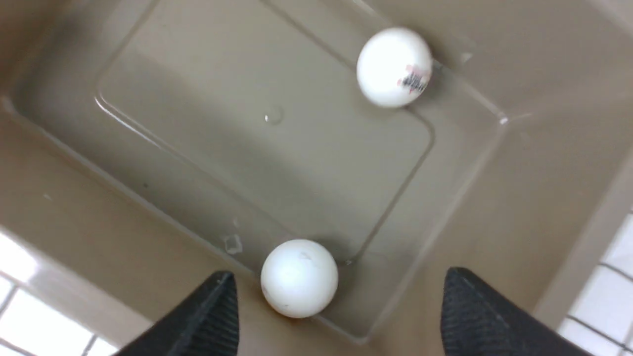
Q: I'm about to grab the logo-printed white ball located at (x=393, y=66). How wide is it?
A: 4.1 cm
Q: Before the grasp: does the plain white table tennis ball located at (x=299, y=279) fit within a 5.2 cm grip aperture? Answer yes or no.
A: yes
